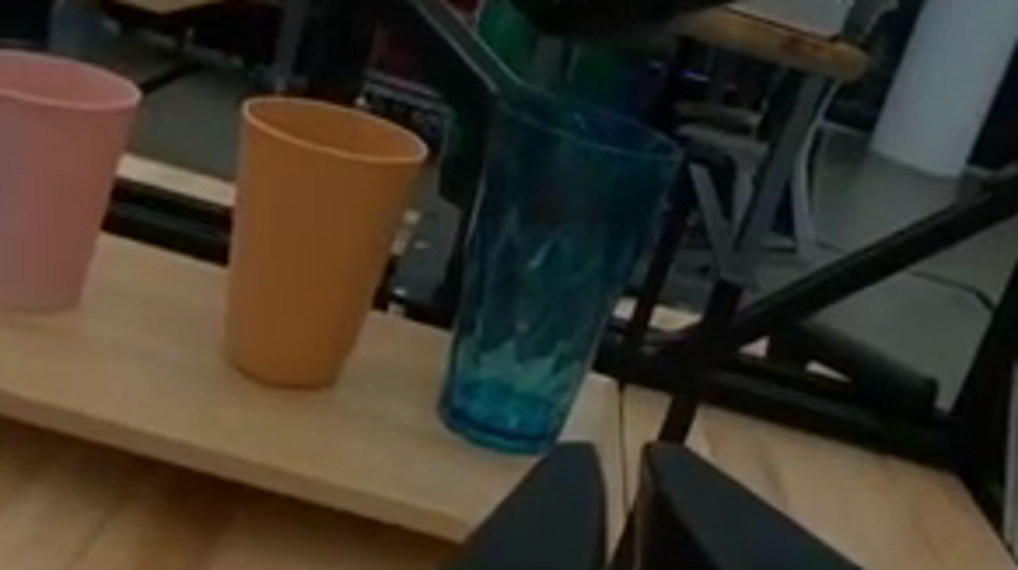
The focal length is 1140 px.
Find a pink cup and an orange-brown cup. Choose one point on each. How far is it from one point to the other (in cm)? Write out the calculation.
Pink cup: pixel (43, 106), depth ≈ 49.2 cm
Orange-brown cup: pixel (330, 159), depth ≈ 48.3 cm
Gap in the image plane ≈ 12.9 cm
Depth gap = 49.2 − 48.3 = 0.9 cm
Distance = √(gap in the image plane² + depth gap²) = √(12.9² + 0.9²) = 12.9 cm
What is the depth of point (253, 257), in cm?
51.3
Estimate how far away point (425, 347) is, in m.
0.627
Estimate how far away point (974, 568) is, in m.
0.695
